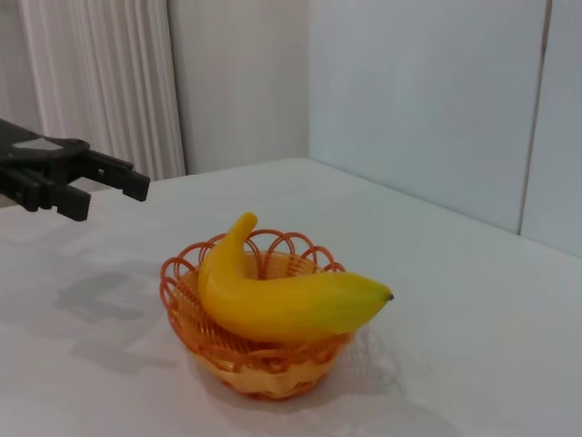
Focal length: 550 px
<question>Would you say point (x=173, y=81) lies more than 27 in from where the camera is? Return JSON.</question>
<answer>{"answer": true}</answer>
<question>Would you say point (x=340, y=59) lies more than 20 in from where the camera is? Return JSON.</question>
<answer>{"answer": true}</answer>
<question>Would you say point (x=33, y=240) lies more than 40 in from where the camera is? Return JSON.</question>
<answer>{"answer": false}</answer>
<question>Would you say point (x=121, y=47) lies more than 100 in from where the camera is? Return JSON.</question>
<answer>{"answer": false}</answer>
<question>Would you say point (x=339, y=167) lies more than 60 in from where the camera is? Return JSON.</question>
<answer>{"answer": false}</answer>
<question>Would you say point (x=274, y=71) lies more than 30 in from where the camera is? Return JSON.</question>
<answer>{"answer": true}</answer>
